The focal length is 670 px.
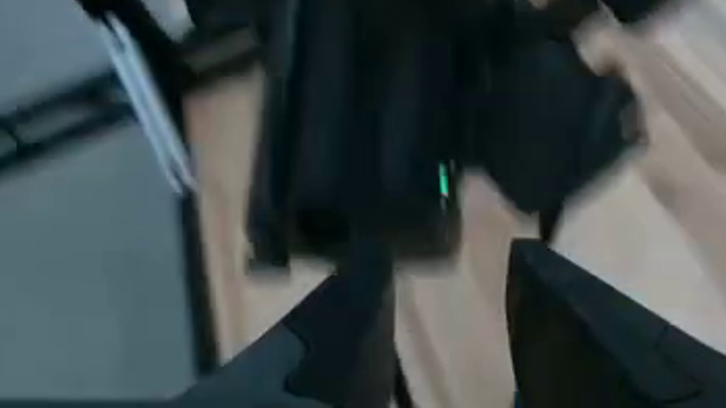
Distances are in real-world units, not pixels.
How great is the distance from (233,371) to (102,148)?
25.29 inches

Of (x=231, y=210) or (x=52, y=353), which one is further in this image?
(x=52, y=353)

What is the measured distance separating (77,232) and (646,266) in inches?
63.77

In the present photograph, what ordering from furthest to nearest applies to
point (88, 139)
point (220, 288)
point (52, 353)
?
point (52, 353) > point (88, 139) > point (220, 288)

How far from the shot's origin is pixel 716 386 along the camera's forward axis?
0.061m

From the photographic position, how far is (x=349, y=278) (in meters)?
0.090

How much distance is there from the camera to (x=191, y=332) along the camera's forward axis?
1.644ft

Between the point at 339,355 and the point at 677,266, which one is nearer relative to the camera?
the point at 339,355

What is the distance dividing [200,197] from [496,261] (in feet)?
0.843

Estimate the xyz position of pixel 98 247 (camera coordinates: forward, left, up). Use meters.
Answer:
(1.719, 0.661, -0.106)

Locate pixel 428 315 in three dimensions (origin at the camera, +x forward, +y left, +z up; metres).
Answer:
(0.457, -0.045, -0.074)

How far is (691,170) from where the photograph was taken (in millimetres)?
460

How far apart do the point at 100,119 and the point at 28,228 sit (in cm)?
134.3

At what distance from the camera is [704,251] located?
1.399ft

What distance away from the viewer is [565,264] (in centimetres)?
9.4

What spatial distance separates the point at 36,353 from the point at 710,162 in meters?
1.547

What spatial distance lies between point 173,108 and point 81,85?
0.105 metres

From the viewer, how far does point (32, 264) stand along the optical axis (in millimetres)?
1745

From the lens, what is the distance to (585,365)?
72 mm

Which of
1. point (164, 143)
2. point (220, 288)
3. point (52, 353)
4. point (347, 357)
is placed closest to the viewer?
point (347, 357)

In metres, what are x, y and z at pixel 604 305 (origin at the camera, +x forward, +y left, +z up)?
(0.079, -0.029, -0.012)

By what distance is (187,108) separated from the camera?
0.641 m

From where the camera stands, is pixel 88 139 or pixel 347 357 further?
pixel 88 139
